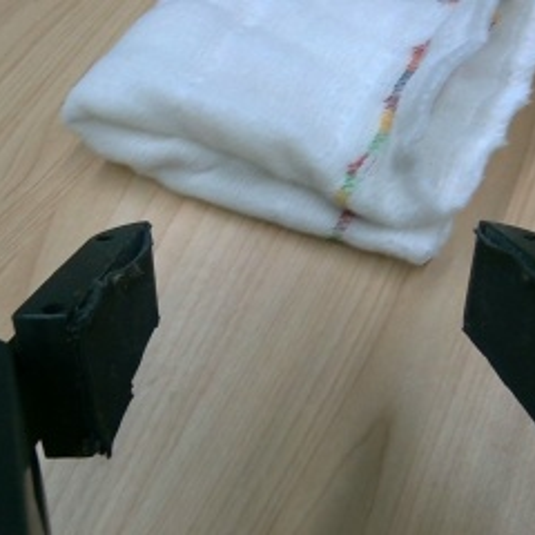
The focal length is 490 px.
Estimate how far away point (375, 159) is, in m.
0.147
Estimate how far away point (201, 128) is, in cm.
15.8
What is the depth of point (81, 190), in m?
0.181
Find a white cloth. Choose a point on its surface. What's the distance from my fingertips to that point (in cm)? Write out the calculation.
Where the fingertips would meet: at (302, 246), depth: about 10.8 cm
White cloth: at (315, 112), depth: about 15.3 cm
Forward = object depth - fingertip depth = 15.3 - 10.8 = 4.5 cm
Right of the fingertips: about 0.6 cm
Down from the fingertips: about -4.5 cm
Straight-line distance = sqrt(forward^2 + right^2 + down^2) = sqrt(4.5^2 + 0.6^2 + (-4.5)^2) = 6.4 cm
